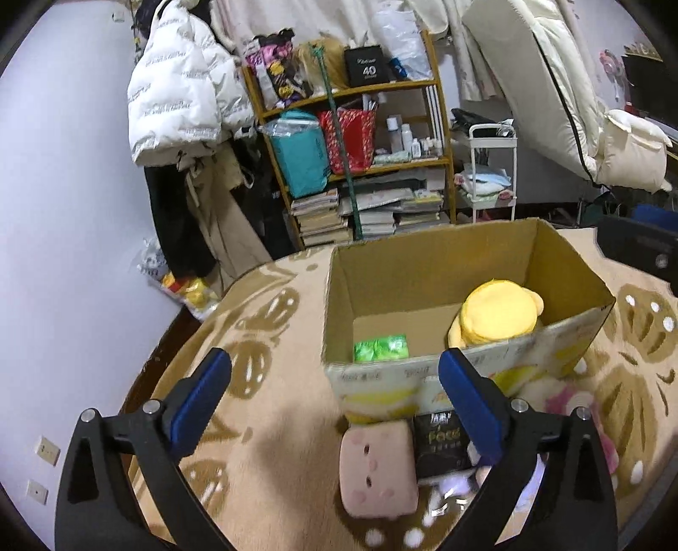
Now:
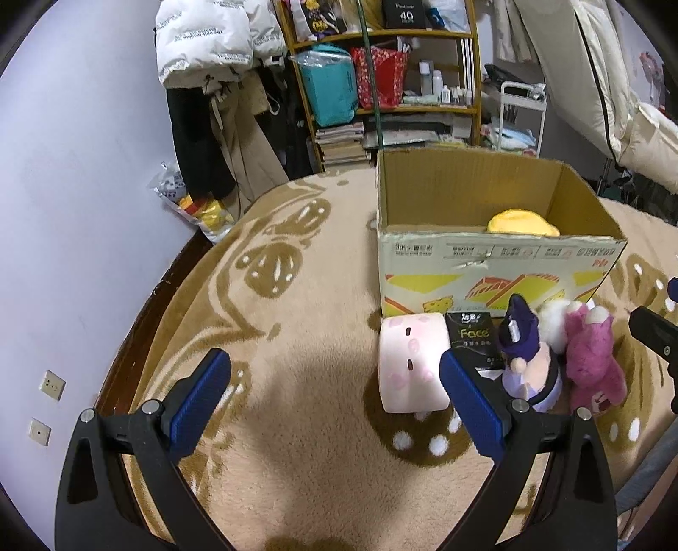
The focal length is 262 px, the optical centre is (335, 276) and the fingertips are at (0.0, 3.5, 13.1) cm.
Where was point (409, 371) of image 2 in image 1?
[369, 487]
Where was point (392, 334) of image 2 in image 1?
[351, 452]
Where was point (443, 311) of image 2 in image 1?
[409, 416]
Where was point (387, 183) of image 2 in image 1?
[340, 288]
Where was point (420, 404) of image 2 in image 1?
[388, 510]
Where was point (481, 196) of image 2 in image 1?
[452, 274]
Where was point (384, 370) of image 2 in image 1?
[344, 486]
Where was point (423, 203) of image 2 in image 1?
[388, 294]
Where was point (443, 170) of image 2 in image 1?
[404, 258]
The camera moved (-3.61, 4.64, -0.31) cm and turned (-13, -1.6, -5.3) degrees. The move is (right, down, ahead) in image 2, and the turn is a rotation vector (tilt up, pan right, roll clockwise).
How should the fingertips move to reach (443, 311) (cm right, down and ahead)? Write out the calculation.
In image 1: (409, 416)
Lens distortion: noticeable, but triangulation still works here
Without the rotation = (409, 416) rotated by (13, 1.6, 5.3) degrees = (400, 353)
Disparity in x = 400 - 443 = -43 px
Pixels from centre = 400 - 335 = 65 px
Depth = (focal length * move right - pixels from centre * move ahead) / disparity = (262 * (-3.61) - 65 * (-0.31)) / (-43) = (-945.82 - (-20.15)) / (-43) = -925.67 / (-43) = 21.5 cm
Right of the camera: about 9.4 cm
Down from the camera: about 3.1 cm
Offset = (right, down, depth) - fingertips = (9.4, 3.1, 21.5) - (0.0, 3.5, 13.1) = (9.4, -0.4, 8.4) cm
Between the fingers? no
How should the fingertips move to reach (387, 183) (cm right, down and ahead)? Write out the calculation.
In image 1: (340, 288)
Lens distortion: too large to triangulate
Depth by eye: about 28.7 cm
Right of the camera: about 6.0 cm
Down from the camera: about -10.9 cm
Offset = (right, down, depth) - fingertips = (6.0, -10.9, 28.7) - (0.0, 3.5, 13.1) = (6.0, -14.4, 15.6) cm
Between the fingers? no
